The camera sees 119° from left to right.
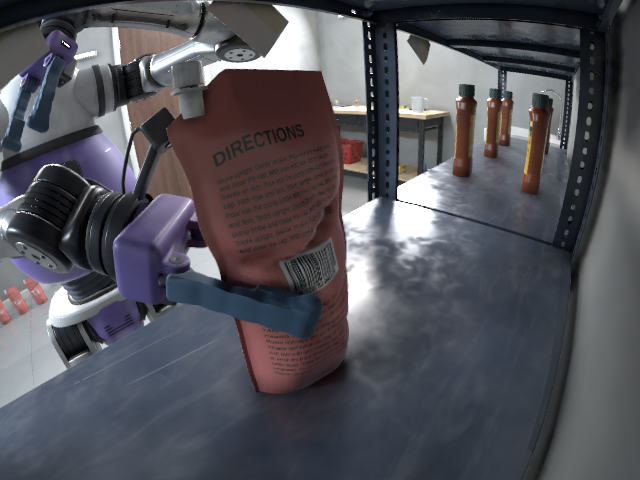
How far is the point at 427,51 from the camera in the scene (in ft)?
2.072

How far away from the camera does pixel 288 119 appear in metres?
0.192

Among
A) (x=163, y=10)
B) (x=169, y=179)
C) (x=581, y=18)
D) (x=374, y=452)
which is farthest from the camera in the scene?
(x=169, y=179)

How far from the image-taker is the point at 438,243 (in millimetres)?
448

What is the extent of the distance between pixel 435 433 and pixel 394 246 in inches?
11.50

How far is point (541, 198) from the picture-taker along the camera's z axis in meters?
0.593

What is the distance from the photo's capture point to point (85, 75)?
1.544 ft

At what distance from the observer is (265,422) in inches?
8.51

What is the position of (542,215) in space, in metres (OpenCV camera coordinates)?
(0.455, -0.050, 0.513)

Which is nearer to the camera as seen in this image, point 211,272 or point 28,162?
point 28,162

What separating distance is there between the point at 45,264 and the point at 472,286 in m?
0.449

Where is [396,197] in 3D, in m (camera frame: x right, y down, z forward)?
(0.157, -0.087, 0.615)

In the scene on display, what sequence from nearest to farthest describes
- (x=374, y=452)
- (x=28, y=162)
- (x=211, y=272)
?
(x=374, y=452) → (x=28, y=162) → (x=211, y=272)

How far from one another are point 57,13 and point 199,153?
22.7cm

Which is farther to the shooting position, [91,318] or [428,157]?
[428,157]

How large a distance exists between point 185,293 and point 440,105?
10.506ft

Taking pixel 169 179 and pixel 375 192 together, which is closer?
pixel 375 192

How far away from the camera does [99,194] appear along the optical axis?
186 mm

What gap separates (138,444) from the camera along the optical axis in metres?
0.186

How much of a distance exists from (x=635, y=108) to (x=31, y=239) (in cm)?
52.8

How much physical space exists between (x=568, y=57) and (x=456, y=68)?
7.879 ft

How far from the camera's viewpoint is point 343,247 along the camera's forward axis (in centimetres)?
23.3

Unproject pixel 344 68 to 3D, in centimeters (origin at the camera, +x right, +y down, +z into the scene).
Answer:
(29.5, -206.7, 330.3)
